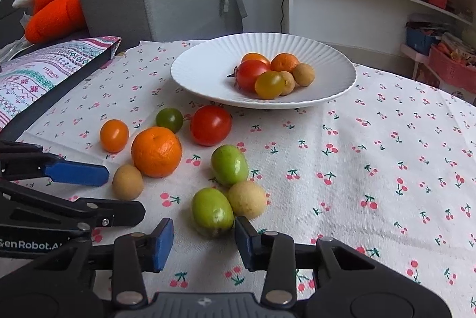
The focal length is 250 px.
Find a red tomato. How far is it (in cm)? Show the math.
Pixel: (212, 121)
Edge pixels: (194, 115), (226, 136)
Span in pixels = √((226 − 194)² + (136 − 115)²) = 38 px
Real span ≈ 3.4 cm
Depth = focal length × real span ÷ span in pixels = 250 × 3.4 ÷ 38 = 22.4 cm
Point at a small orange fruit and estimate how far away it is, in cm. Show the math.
Pixel: (157, 152)
Edge pixels: (156, 126), (156, 177)
Span in pixels = 177 − 126 = 51 px
Real span ≈ 4.1 cm
Depth = focal length × real span ÷ span in pixels = 250 × 4.1 ÷ 51 = 20.1 cm
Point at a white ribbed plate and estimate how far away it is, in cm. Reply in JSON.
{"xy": [201, 70], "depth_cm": 29.0}
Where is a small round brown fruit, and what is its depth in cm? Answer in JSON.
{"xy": [303, 73], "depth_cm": 24.2}
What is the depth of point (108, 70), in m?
0.416
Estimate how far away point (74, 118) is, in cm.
30.9
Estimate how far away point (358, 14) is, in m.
0.908
